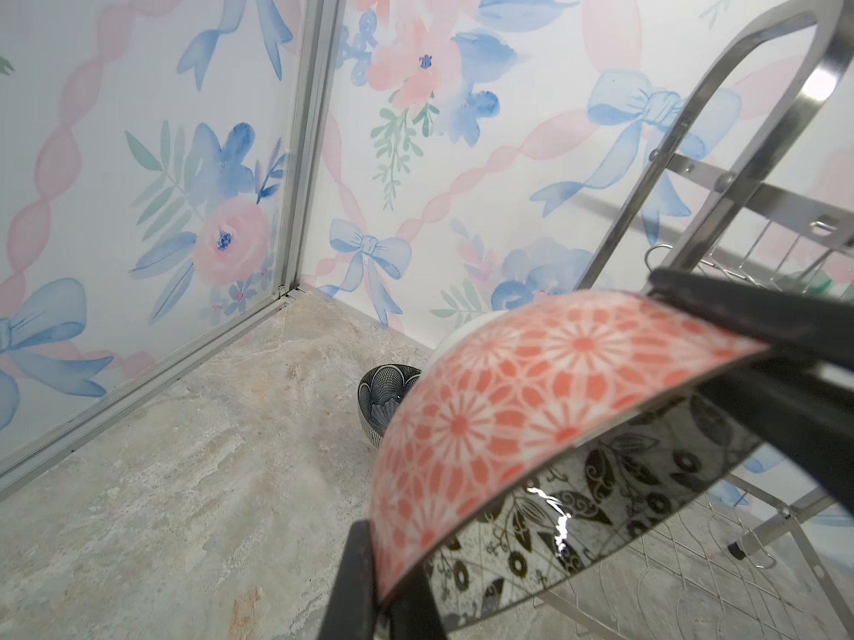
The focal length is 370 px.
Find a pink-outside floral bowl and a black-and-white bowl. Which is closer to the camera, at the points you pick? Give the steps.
Pink-outside floral bowl: at (554, 438), depth ≈ 5.9 cm
Black-and-white bowl: at (383, 386), depth ≈ 42.9 cm
Depths: 5.9 < 42.9
Answer: pink-outside floral bowl
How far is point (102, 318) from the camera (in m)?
0.370
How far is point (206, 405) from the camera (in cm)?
38.7
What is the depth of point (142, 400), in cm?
37.5
